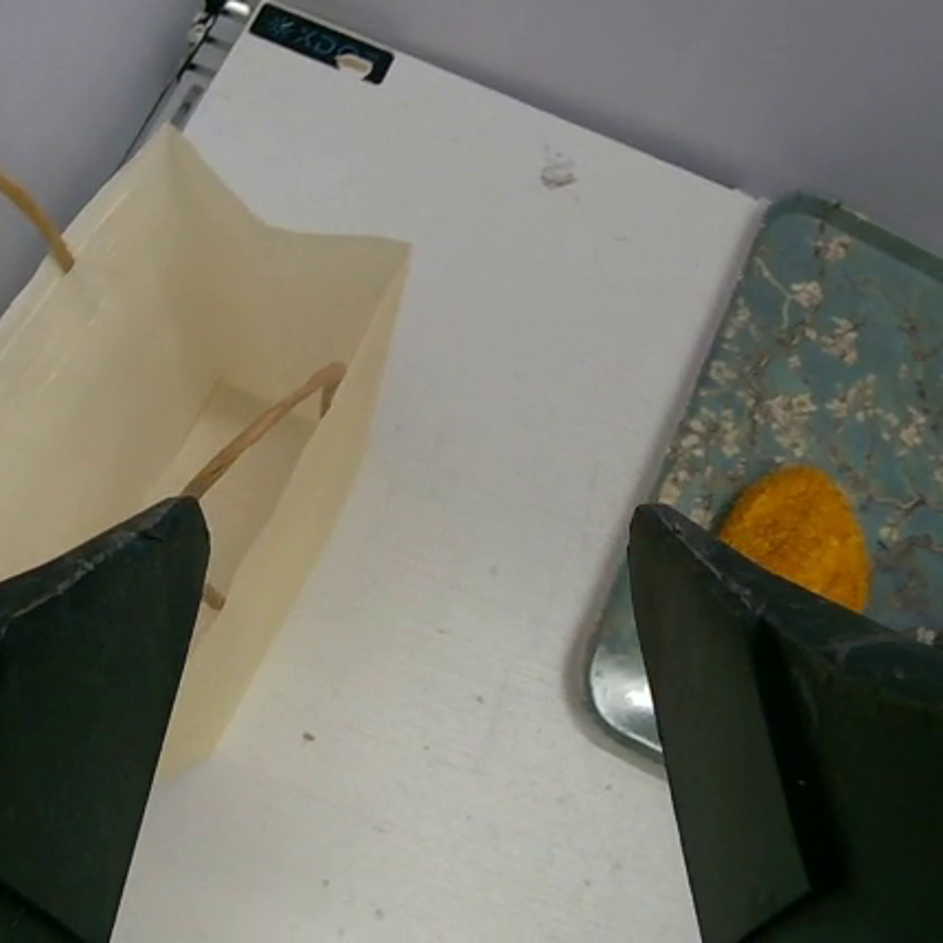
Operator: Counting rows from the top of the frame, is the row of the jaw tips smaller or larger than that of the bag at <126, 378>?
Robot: larger
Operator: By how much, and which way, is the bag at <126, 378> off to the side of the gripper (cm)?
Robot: left: 14.4cm
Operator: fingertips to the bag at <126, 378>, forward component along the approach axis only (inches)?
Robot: roughly 7.4in
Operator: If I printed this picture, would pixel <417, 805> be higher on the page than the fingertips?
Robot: no
